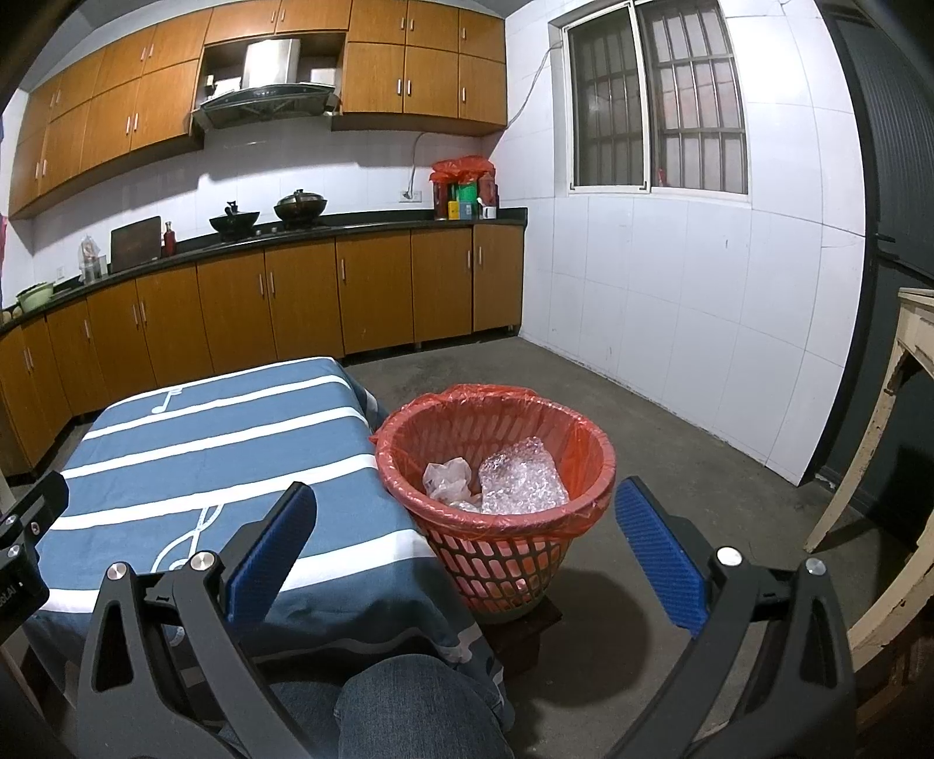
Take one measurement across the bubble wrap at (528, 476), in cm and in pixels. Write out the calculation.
True size ≈ 10.0 cm
Edge pixels: (482, 492), (555, 467)
Apparent size = √((555 − 482)² + (492 − 467)²) = 77 px
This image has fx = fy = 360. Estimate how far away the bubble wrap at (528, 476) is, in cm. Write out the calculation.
Distance from the camera = focal length × true size / apparent size = 360 × 10.0 / 77 = 46.8 cm
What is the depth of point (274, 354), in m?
1.722
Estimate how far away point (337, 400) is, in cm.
53.3
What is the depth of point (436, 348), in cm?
225.7
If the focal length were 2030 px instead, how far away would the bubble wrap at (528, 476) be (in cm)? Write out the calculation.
Distance from the camera = focal length × true size / apparent size = 2030 × 10.0 / 77 = 263.6 cm
